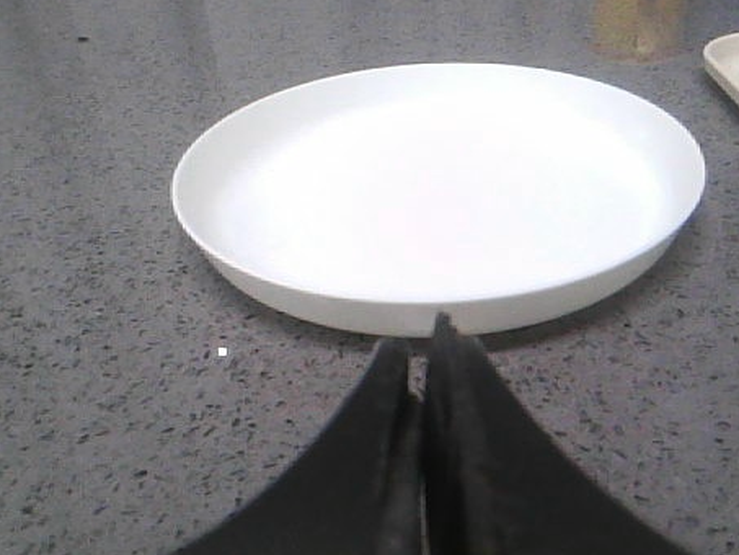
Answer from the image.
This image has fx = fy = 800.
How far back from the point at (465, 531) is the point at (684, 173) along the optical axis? 188 millimetres
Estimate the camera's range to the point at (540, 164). 312 millimetres
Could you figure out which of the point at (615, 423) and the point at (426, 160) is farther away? the point at (426, 160)
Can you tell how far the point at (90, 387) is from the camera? 225 millimetres
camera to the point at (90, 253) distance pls 285 millimetres
